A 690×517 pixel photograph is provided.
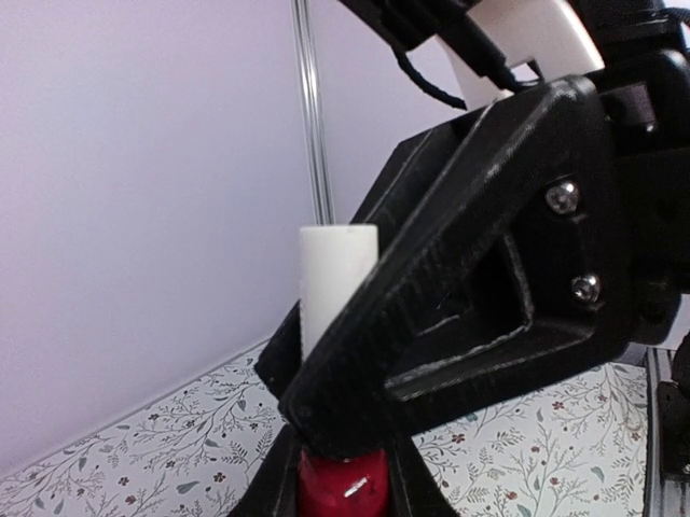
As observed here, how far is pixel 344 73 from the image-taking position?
74.7 cm

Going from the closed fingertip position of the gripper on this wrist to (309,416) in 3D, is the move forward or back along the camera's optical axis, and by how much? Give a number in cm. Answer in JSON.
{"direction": "back", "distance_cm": 3.7}

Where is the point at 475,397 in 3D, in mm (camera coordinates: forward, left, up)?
(63, -26, -28)

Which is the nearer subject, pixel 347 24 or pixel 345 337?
pixel 345 337

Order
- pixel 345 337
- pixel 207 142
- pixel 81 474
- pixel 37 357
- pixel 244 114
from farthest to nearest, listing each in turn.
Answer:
1. pixel 244 114
2. pixel 207 142
3. pixel 37 357
4. pixel 81 474
5. pixel 345 337

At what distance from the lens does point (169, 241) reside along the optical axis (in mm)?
594

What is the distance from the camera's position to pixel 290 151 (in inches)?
31.37

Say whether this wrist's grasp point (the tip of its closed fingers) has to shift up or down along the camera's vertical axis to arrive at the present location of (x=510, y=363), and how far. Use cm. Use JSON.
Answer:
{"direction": "up", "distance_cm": 3.0}

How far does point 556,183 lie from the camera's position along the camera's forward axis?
0.061 meters

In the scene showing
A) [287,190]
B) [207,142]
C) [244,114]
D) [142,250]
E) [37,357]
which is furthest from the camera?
[287,190]

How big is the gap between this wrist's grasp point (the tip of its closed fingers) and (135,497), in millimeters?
451

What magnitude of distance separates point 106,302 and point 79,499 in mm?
310

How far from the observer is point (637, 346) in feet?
1.696

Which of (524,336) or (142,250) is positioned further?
(142,250)

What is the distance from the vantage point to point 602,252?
0.061 meters

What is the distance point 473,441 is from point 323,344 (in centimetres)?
45.8

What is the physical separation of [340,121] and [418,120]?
197 mm

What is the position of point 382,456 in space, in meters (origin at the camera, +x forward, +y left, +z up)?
(0.072, -0.009, -0.044)

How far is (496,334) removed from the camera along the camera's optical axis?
7.7 cm

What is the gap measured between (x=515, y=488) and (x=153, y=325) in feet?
1.966

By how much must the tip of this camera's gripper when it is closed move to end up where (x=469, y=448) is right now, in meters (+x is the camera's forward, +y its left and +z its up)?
(0.310, -0.162, -0.196)

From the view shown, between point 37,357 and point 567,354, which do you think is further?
point 37,357

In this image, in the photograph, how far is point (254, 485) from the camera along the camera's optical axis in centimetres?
6.1

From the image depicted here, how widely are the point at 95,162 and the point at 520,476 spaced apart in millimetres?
730

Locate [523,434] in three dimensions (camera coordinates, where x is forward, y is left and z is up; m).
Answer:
(0.405, -0.240, -0.239)

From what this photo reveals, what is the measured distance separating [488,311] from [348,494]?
5.5 cm

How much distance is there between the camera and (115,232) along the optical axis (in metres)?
0.515
